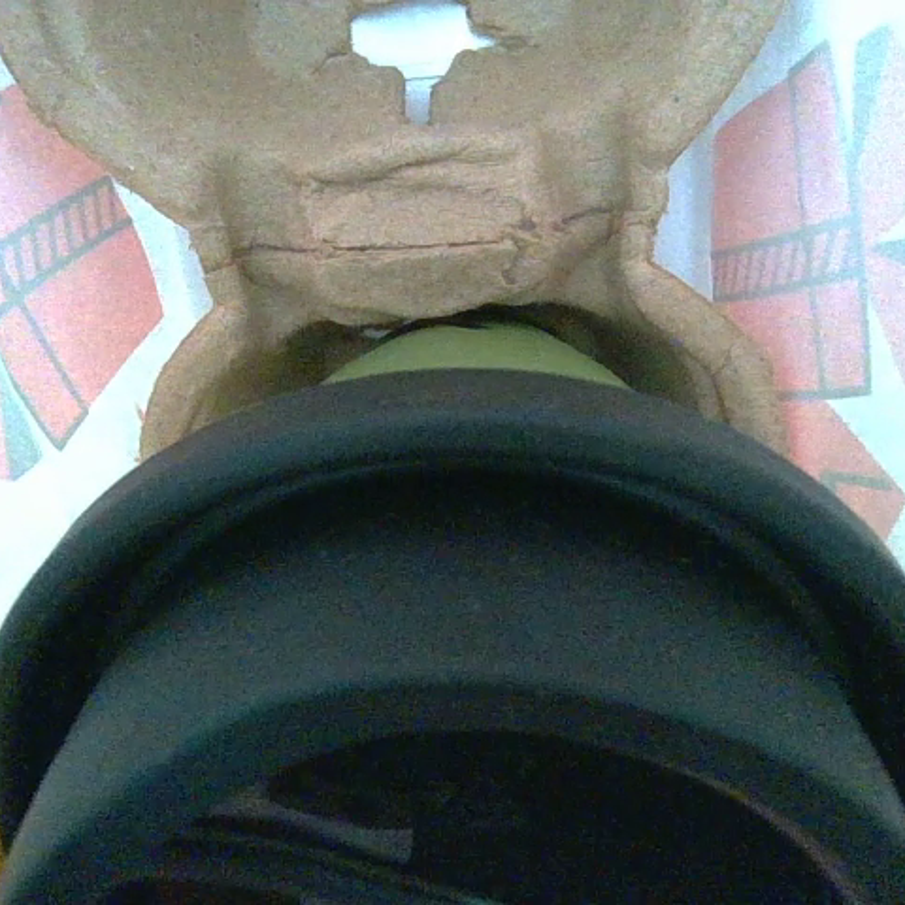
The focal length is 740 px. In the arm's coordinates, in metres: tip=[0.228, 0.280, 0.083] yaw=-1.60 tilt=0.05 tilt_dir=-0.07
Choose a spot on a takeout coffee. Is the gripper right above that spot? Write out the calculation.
Takeout coffee: at (477, 566)
Where the gripper would land: (457, 469)
Gap right in the picture ≈ 0.002 m
Gap up in the picture ≈ 0.038 m (measured in the arm's xy plane; from this camera angle, the point appears below the landing spot)
Picture right, in the arm's axes = (cos(yaw), sin(yaw)) = (cos(-1.60), sin(-1.60)) = (-0.029, -1.000)
Picture up, in the arm's axes = (-sin(yaw), cos(yaw)) = (1.000, -0.029)
Move = gap right × picture right + gap up × picture up = 0.002 × (-0.029, -1.000) + 0.038 × (1.000, -0.029) = (0.038, -0.003) m
Goal = tip + move = (0.228, 0.280) + (0.038, -0.003) = (0.266, 0.277) m
Distance to move = √(0.038² + (-0.003)²) = 0.038 m
Lined up (within 0.02 m)? 0.038 ≥ 0.02, so no
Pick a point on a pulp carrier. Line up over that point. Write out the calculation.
Pulp carrier: at (421, 208)
Where the gripper would land: (457, 469)
Gap right in the picture ≈ -0.005 m
Gap up in the picture ≈ 0.058 m
Picture right, in the arm's axes = (cos(yaw), sin(yaw)) = (cos(-1.60), sin(-1.60)) = (-0.029, -1.000)
Picture up, in the arm's axes = (-sin(yaw), cos(yaw)) = (1.000, -0.029)
Move = gap right × picture right + gap up × picture up = -0.005 × (-0.029, -1.000) + 0.058 × (1.000, -0.029) = (0.058, 0.003) m
Goal = tip + move = (0.228, 0.280) + (0.058, 0.003) = (0.286, 0.283) m
Distance to move = √(0.058² + 0.003²) = 0.058 m
Already lined up (within 0.02 m)? 0.058 ≥ 0.02, so no
